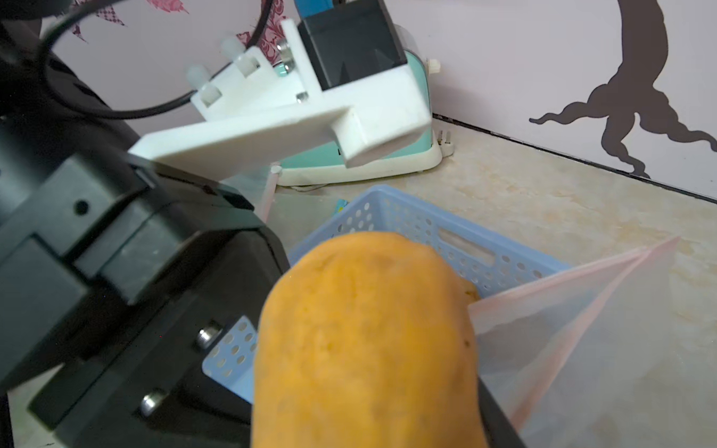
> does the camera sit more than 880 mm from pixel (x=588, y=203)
Nope
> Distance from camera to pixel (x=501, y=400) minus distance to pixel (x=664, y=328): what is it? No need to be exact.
-99 mm
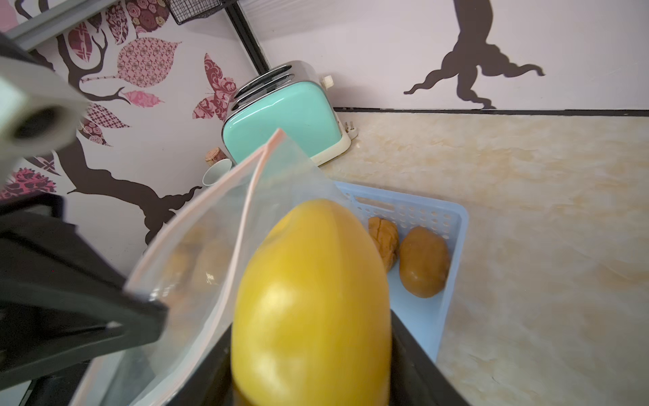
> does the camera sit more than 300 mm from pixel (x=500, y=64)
Yep
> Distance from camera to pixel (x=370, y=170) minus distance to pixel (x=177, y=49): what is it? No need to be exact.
-87 mm
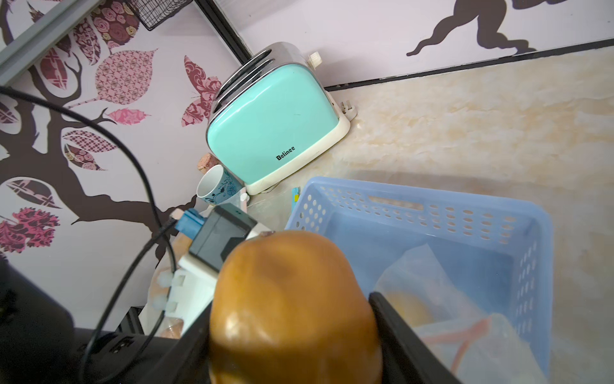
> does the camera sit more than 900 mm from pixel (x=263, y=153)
Nope
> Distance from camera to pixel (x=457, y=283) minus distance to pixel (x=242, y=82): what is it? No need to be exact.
-177 mm
